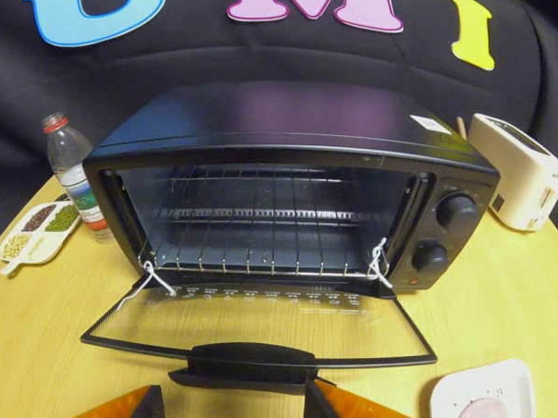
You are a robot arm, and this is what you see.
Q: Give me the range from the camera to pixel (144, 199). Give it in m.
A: Around 0.272 m.
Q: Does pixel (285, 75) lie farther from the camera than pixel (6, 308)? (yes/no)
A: Yes.
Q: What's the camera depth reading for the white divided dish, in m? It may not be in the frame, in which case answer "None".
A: Around 0.379 m.
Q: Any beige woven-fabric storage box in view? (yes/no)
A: No.
